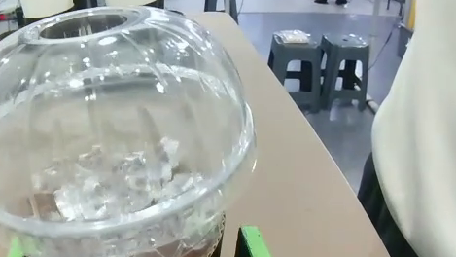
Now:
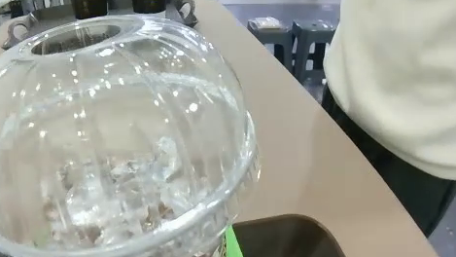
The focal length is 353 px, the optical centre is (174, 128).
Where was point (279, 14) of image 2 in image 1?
[305, 24]
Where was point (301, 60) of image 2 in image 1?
[331, 78]
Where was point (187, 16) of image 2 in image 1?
hidden
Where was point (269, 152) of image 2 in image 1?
out of view
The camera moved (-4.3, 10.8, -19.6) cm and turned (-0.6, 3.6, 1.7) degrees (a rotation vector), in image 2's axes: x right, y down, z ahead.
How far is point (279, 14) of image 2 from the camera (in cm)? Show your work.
Match in image 1: (305, 24)
Lens distortion: too large to triangulate
Estimated depth ≈ 378.5 cm
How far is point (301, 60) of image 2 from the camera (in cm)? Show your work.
Match in image 1: (331, 78)
Lens distortion: too large to triangulate
Estimated depth ≈ 222.2 cm
